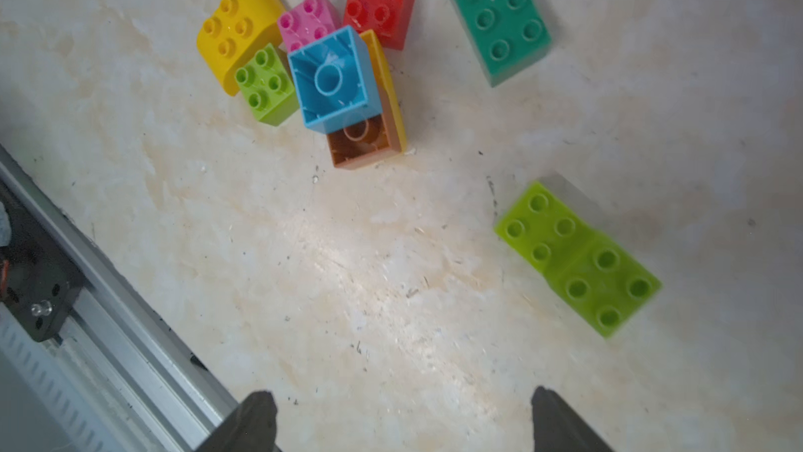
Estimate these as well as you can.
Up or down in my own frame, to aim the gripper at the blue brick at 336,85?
Up
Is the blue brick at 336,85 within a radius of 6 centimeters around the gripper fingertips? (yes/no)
No
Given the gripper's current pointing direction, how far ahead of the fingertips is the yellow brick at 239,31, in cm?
15.9 centimeters
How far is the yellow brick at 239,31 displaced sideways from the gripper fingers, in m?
Left: 0.101 meters
